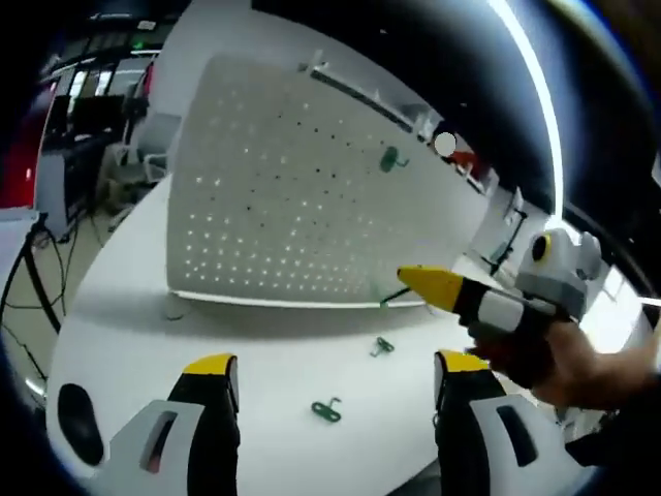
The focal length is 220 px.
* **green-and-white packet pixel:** Not in this picture.
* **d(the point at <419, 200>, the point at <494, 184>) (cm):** 497.7
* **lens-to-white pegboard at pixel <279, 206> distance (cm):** 29.7
